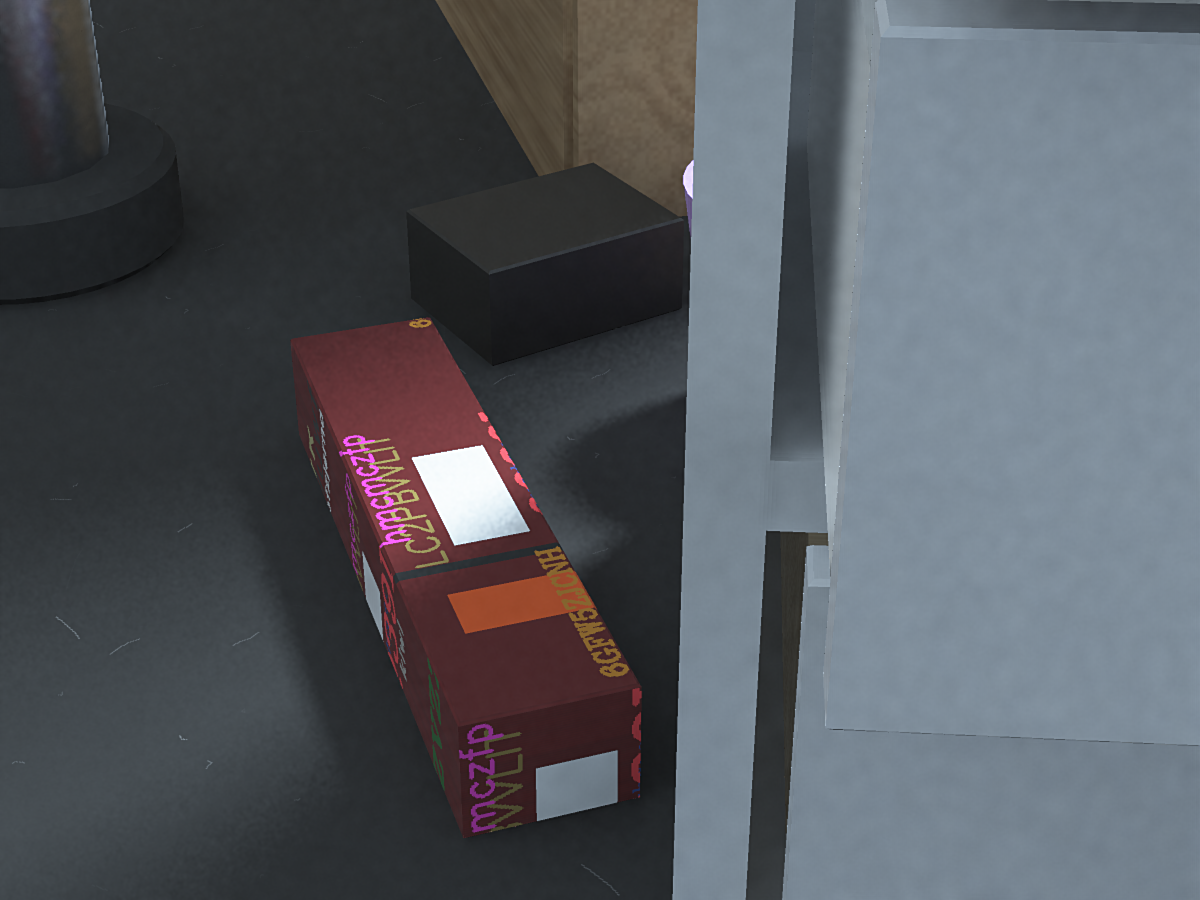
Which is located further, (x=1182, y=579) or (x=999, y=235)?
(x=1182, y=579)

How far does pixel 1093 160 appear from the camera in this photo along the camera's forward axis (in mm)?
224

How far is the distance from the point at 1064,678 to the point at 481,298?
38.5cm

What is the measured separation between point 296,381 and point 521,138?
0.779 ft

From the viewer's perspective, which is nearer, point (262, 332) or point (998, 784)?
point (998, 784)

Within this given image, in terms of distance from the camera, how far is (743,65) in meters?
0.30

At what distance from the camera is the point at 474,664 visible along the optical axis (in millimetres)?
446

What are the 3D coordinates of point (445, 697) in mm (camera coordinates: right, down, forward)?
(-35, 56, 437)

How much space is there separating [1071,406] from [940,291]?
0.076 ft

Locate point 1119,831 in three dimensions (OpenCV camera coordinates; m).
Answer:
(0.095, 0.070, 0.357)

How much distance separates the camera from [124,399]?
616 millimetres

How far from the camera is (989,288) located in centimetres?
23.4

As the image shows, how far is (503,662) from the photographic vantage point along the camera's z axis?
1.466 feet

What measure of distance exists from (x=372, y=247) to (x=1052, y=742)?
0.42 meters

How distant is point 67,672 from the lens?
499 mm

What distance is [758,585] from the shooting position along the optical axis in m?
0.35
